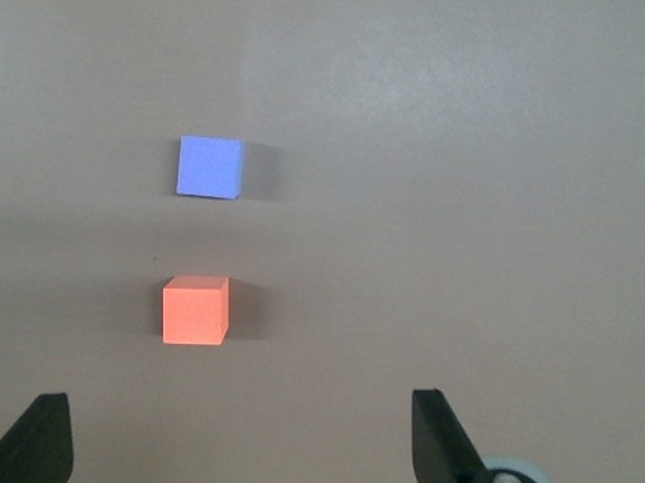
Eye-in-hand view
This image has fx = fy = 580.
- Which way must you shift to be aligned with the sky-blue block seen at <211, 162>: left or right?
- Left
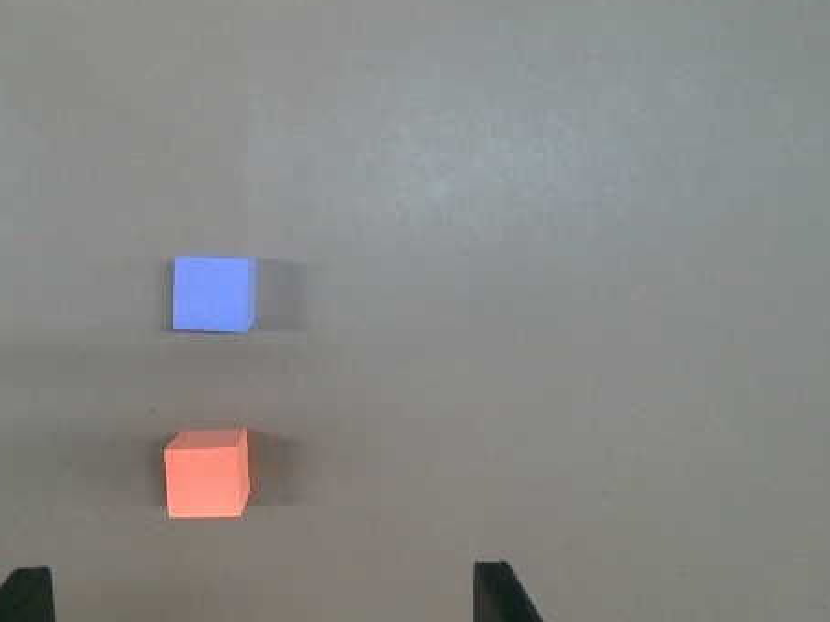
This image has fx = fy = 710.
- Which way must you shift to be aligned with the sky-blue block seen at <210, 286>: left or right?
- Left
